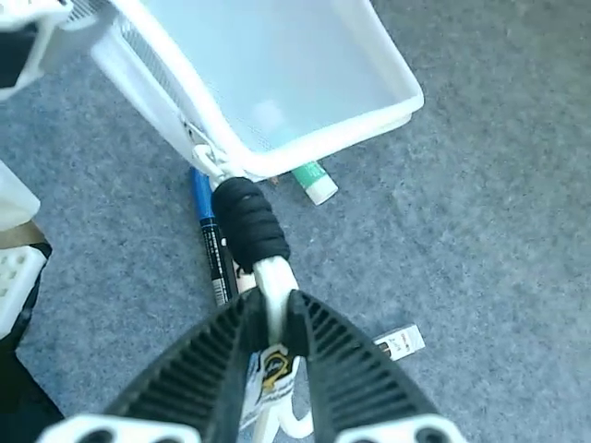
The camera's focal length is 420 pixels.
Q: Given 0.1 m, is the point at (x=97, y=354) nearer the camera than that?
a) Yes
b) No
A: b
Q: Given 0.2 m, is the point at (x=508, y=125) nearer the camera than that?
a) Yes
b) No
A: b
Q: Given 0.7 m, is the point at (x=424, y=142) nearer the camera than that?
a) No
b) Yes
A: b
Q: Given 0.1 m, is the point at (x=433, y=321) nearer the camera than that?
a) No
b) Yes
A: a
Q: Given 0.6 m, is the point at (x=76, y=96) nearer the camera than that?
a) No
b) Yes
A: b
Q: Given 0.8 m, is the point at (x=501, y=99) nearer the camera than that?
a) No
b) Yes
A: b
